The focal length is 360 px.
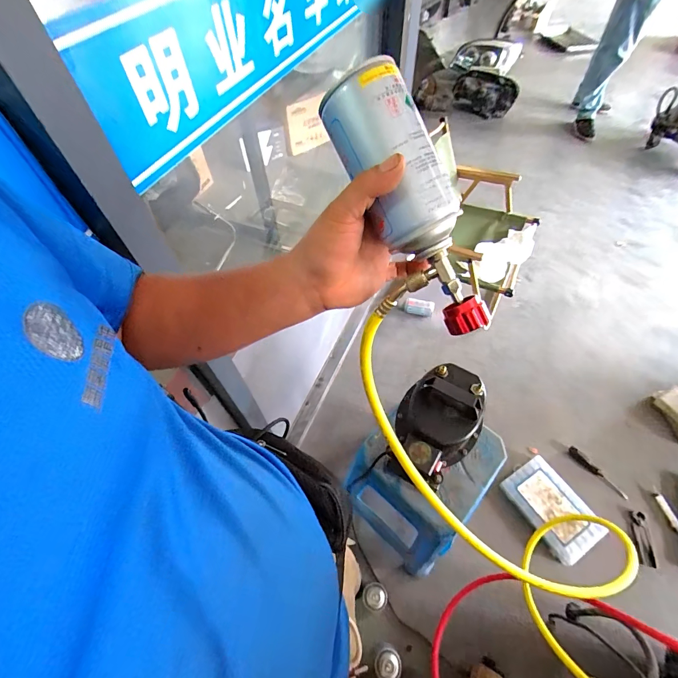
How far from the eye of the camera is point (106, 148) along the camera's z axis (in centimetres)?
32.4

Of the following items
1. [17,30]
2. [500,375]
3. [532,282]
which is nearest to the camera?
[17,30]

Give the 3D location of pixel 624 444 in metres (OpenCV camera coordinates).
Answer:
(1.060, 0.391, 1.320)

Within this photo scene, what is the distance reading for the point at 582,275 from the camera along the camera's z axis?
5.904ft

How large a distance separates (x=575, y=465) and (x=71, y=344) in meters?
1.56

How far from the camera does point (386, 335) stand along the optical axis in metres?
1.62

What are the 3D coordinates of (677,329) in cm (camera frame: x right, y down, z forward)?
(160.0, -4.5, 168.4)

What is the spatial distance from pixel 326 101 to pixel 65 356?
239mm

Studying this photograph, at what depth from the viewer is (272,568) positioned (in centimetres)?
25.6

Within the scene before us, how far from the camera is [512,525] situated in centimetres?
111.7

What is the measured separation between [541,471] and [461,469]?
2.032ft

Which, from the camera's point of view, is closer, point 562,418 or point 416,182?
point 416,182

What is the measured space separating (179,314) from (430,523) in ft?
2.23

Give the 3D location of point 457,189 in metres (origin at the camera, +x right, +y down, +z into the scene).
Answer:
(0.571, -0.716, 1.708)

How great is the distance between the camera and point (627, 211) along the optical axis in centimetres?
214.4

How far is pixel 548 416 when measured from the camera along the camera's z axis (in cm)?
141.4

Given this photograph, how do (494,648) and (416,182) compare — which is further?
(494,648)

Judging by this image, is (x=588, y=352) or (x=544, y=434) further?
(x=588, y=352)

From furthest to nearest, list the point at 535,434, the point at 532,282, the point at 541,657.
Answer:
the point at 532,282
the point at 535,434
the point at 541,657

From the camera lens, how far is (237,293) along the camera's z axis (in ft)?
1.01

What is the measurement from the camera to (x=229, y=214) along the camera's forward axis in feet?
6.59

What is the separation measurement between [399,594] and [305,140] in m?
2.72

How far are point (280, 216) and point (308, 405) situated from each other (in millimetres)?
895
